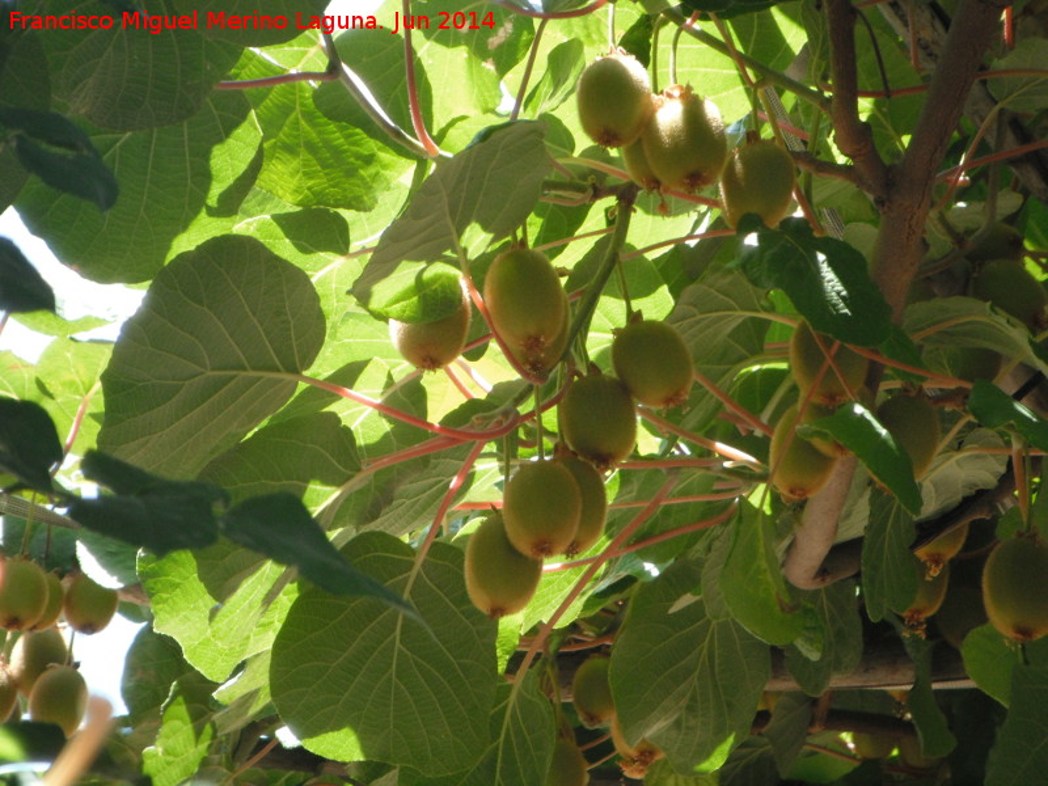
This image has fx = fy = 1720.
How long is the unripe green kiwi at (525, 301) please? Measure in mm. Answer: 53
Would a ruler show the unripe green kiwi at (525, 301) as wider than 90 millimetres? Answer: No.
depth of the unripe green kiwi at (525, 301)
Measure in mm. Answer: 815
